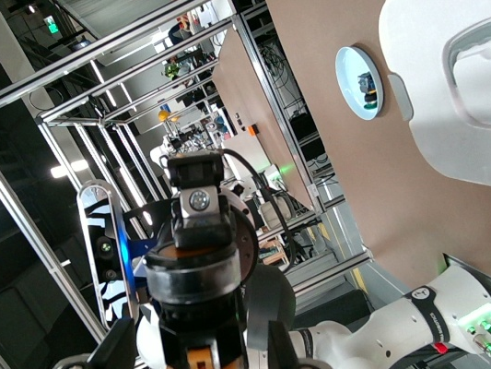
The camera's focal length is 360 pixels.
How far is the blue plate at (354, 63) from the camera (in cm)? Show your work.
Physical size ≈ 18.1 cm
Edge pixels: (346, 47), (374, 117)
Size in pixels = √((374 - 346)² + (117 - 47)²) = 75 px
Distance = focal length × physical size / size in pixels = 360 × 18.1 / 75 = 86.9 cm
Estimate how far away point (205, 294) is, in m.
0.149
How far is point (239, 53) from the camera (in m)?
2.188
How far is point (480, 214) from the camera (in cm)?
67.5
